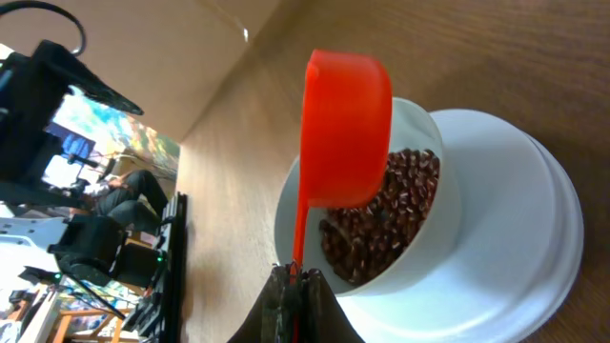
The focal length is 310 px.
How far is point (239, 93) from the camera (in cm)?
73.9
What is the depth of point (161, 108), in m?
0.938
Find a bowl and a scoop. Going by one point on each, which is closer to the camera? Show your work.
Bowl: at (414, 134), depth ≈ 19.4 cm
Scoop: at (348, 89), depth ≈ 10.1 cm
Depths: 10.1 < 19.4
Answer: scoop
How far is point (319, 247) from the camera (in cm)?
21.2
